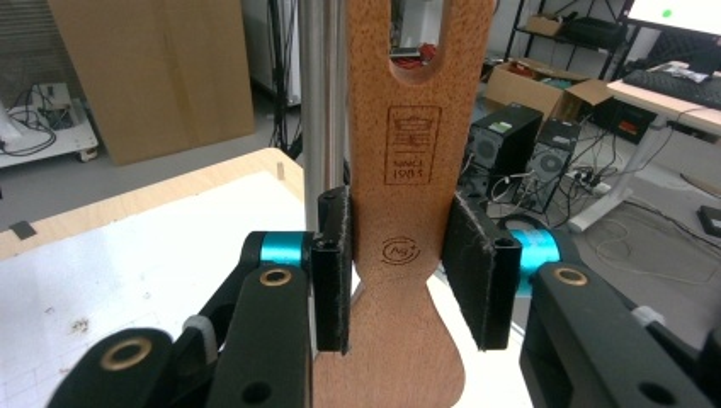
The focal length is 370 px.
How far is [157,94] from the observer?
1.797 metres

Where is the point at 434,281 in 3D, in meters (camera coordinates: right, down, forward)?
(0.105, 0.110, 0.522)

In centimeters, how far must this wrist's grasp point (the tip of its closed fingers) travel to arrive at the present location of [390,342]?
3.6

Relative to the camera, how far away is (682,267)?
4.784ft

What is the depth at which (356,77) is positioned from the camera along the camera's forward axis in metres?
0.074

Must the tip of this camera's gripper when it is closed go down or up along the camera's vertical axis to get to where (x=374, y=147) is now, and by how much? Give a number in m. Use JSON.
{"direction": "up", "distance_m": 0.019}

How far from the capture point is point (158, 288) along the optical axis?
481 mm

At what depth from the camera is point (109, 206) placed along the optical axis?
62.2 centimetres

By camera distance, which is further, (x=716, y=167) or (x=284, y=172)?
(x=716, y=167)

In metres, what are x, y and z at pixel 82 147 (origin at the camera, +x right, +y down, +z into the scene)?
(-1.364, -0.276, 1.801)

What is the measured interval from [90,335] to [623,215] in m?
2.002

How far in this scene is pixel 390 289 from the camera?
103 millimetres

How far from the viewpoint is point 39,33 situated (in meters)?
1.936

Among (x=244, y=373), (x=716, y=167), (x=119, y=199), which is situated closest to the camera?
(x=244, y=373)

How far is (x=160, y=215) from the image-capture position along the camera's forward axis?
23.42 inches

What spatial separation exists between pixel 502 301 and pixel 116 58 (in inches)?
79.65

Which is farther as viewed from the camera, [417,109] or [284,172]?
[284,172]

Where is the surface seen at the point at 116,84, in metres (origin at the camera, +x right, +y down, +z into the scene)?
(-1.116, -0.546, 1.681)

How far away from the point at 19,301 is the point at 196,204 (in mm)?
251

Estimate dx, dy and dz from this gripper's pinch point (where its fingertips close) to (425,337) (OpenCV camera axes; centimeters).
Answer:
(1.1, 3.5, 0.1)

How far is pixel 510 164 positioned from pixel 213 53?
1.540 metres

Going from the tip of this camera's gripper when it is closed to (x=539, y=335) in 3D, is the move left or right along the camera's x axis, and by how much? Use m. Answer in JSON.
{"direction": "right", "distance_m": 0.026}

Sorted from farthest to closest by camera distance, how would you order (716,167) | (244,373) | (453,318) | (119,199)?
1. (716,167)
2. (119,199)
3. (453,318)
4. (244,373)

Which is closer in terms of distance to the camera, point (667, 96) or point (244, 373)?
point (244, 373)

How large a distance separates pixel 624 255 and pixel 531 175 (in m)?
0.484

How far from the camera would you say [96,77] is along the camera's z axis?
1624 mm

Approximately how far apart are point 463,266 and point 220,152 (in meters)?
2.111
